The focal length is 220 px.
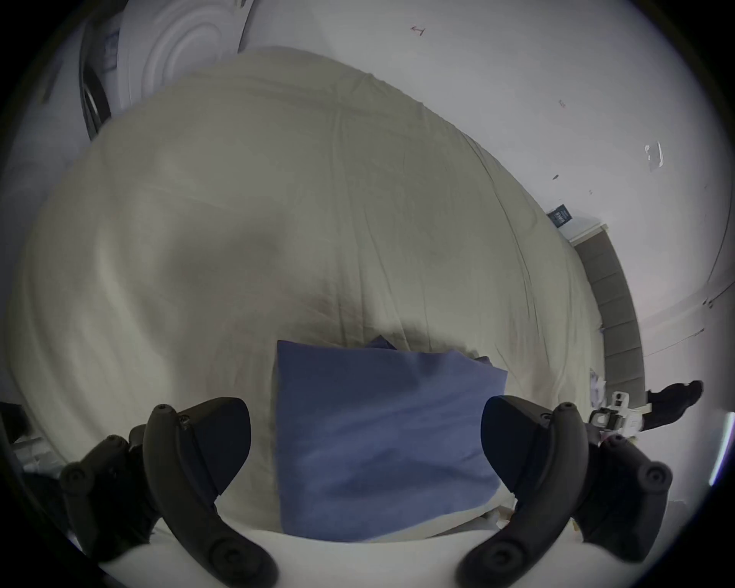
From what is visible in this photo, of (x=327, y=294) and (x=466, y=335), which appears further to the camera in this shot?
(x=466, y=335)

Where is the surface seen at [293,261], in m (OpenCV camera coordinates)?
(-0.056, -0.025, 0.155)

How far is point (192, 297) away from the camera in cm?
11.8

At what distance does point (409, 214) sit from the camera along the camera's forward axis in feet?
0.708

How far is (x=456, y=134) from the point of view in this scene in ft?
1.204

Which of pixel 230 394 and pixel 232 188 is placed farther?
pixel 232 188

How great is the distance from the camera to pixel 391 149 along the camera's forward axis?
0.240m

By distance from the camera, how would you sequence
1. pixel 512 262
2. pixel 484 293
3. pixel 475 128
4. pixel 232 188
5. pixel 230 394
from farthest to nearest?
1. pixel 475 128
2. pixel 512 262
3. pixel 484 293
4. pixel 232 188
5. pixel 230 394

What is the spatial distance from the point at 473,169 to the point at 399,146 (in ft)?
0.569

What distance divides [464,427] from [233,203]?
284 mm

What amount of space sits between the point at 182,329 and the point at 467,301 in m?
0.255

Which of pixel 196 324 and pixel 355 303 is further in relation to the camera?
pixel 355 303

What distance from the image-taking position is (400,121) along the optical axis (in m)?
0.281

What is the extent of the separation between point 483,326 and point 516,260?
0.158 metres

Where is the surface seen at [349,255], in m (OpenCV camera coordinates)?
(-0.015, -0.032, 0.175)

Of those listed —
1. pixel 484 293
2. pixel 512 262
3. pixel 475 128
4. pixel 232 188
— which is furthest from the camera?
pixel 475 128

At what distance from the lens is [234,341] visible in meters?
0.125

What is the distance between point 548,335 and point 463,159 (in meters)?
0.351

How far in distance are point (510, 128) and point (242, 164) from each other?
85.5 cm

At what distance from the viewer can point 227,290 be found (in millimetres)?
131

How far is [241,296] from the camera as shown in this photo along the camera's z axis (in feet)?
0.441

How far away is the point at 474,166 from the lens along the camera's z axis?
1.105 ft

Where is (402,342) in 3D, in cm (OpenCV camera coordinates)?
(2.8, 3.9, 17.4)
